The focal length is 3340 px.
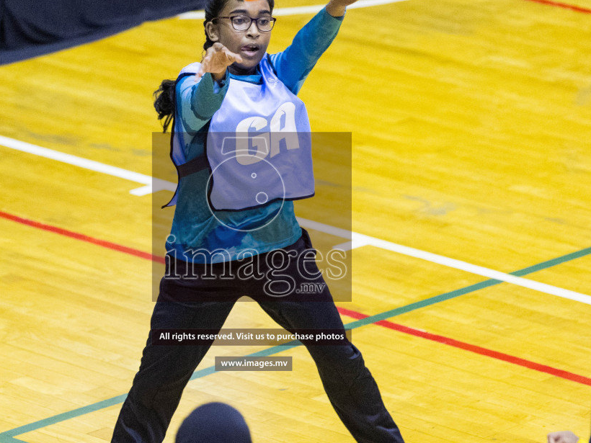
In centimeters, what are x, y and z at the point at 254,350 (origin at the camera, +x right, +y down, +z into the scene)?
(-18, 58, 1498)

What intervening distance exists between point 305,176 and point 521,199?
25.6ft

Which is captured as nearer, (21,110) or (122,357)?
(122,357)

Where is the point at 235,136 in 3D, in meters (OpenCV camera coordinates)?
(-0.19, -0.26, 10.36)

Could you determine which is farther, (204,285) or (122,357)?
(122,357)

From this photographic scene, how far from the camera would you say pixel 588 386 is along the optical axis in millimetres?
14137

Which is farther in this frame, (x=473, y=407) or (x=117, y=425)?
(x=473, y=407)

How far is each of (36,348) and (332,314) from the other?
4.04 m

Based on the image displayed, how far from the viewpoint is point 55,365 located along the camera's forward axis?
14.3 meters

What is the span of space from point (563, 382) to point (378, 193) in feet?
14.8

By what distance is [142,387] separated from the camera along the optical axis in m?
10.8

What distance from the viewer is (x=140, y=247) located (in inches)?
670

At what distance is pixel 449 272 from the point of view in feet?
54.2

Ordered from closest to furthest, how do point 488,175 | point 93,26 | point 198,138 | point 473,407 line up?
point 198,138, point 473,407, point 488,175, point 93,26

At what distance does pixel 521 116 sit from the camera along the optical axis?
21.0m

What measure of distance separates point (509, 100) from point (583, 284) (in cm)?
546

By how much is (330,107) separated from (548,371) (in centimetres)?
693

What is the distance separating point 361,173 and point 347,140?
1.01 metres

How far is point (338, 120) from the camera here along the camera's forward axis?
20.7 m

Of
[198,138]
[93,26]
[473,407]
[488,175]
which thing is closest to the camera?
[198,138]

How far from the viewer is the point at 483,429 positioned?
13.3 metres

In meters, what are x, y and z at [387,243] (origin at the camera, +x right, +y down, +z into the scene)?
(0.47, 0.11, 17.21)

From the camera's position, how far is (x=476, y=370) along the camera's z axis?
14.4m
